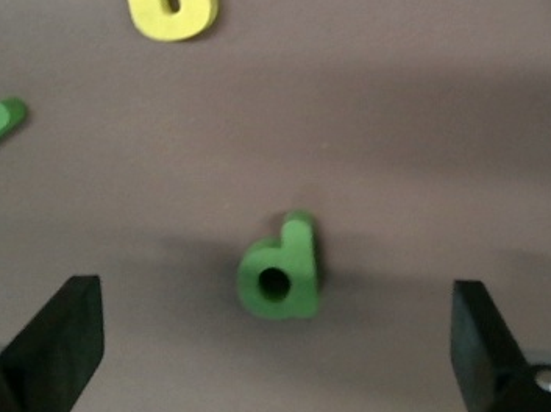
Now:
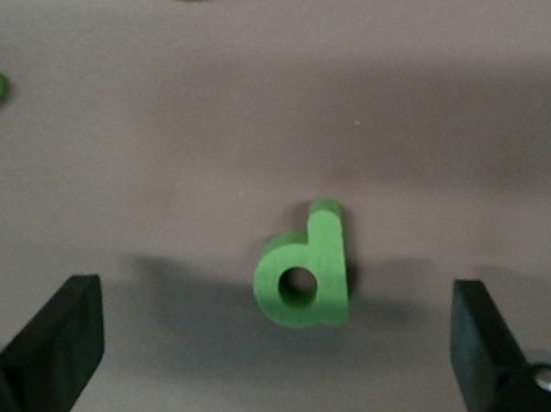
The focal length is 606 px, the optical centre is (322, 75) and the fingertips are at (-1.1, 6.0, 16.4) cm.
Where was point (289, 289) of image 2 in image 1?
[267, 285]
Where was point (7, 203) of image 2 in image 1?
[26, 211]
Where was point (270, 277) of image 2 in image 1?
[251, 276]
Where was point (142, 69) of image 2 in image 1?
[143, 99]
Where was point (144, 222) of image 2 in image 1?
[145, 226]
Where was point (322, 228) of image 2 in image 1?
[294, 235]
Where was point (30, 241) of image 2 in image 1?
[46, 242]
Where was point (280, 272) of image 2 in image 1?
[259, 271]
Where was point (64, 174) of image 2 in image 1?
[76, 186]
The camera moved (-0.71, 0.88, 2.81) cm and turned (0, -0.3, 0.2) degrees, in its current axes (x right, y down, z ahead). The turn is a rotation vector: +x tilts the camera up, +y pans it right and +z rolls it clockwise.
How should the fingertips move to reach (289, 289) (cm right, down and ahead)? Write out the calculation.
In image 1: (267, 285)
Lens distortion: small
Without the rotation = (267, 285) rotated by (0, 0.3, -0.2) degrees = (271, 285)
Disparity in x = 271 - 289 = -18 px
Pixels from centre = 271 - 322 = -51 px
Depth = (focal length · move right - pixels from centre · move ahead) / disparity = (606 · (-0.71) - (-51) · 2.81) / (-18) = (-430.26 - (-143.31)) / (-18) = -286.95 / (-18) = 15.9 cm
Right of the camera = (x - centre x) · depth / focal length = (289 - 322) · 15.9 / 606 = -0.9 cm
Down from the camera = (y - centre y) · depth / focal length = (289 - 75) · 15.9 / 606 = 5.6 cm
From the fingertips = (right, down, depth) - fingertips = (-0.9, 5.6, 15.9) - (-1.1, 6.0, 16.4) = (0.2, -0.4, -0.5) cm
Between the fingers? yes
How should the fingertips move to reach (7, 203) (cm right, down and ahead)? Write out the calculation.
In image 1: (26, 211)
Lens distortion: small
Without the rotation = (26, 211) rotated by (0, 0.3, -0.2) degrees = (30, 212)
Disparity in x = 30 - 7 = 23 px
Pixels from centre = 30 - 322 = -292 px
Depth = (focal length · move right - pixels from centre · move ahead) / disparity = (606 · (-0.71) - (-292) · 2.81) / 23 = (-430.26 - (-820.52)) / 23 = 390.26 / 23 = 17.0 cm
Right of the camera = (x - centre x) · depth / focal length = (7 - 322) · 17.0 / 606 = -8.8 cm
Down from the camera = (y - centre y) · depth / focal length = (203 - 75) · 17.0 / 606 = 3.6 cm
From the fingertips = (right, down, depth) - fingertips = (-8.8, 3.6, 17.0) - (-1.1, 6.0, 16.4) = (-7.7, -2.4, 0.6) cm
Between the fingers? no
